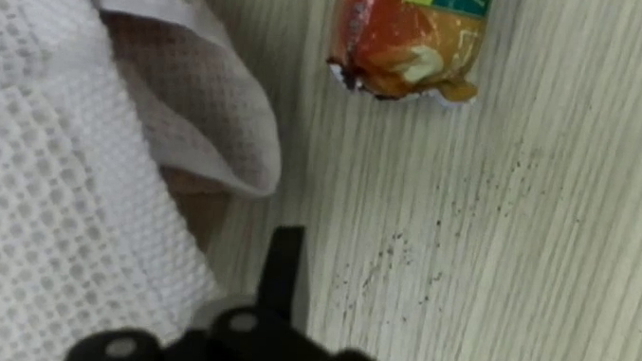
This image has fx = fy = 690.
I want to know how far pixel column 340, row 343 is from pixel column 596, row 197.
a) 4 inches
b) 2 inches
a)
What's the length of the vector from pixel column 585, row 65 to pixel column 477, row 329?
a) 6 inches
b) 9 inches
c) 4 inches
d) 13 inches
c)
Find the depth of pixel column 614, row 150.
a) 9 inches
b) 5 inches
a)
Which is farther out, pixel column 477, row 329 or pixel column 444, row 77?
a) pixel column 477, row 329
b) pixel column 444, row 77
a)
